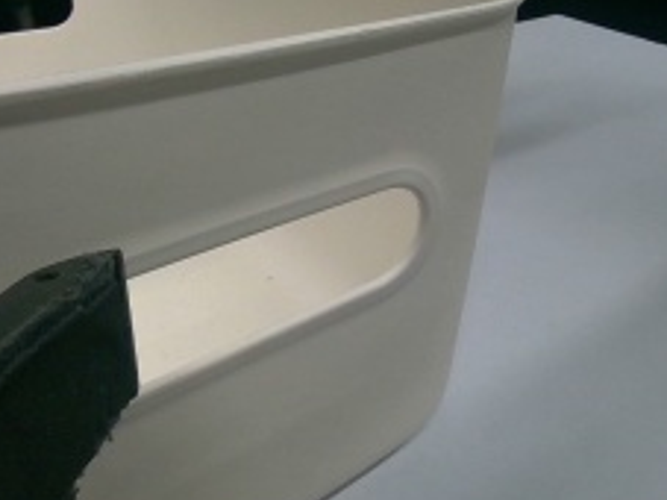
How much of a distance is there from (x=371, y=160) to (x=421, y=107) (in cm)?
1.7

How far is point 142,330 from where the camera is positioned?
27.6 cm

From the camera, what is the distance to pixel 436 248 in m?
0.177

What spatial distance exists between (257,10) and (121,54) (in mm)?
101

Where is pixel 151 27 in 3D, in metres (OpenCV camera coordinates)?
(-0.088, -0.108, 0.316)

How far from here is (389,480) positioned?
215mm

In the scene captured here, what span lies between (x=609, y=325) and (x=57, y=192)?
0.244 metres

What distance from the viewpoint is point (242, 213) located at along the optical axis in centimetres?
13.0

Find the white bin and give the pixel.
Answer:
[207, 157]

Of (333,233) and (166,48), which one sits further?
(166,48)

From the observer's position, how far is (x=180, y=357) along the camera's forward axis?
263 millimetres

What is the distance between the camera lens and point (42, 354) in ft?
0.225

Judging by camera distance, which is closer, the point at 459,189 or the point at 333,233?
the point at 459,189

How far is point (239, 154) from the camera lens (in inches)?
4.82

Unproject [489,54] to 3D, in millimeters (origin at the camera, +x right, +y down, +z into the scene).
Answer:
(38, -48, 153)

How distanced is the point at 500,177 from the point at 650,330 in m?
0.152

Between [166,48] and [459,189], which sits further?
[166,48]

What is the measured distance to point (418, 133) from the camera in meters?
0.150
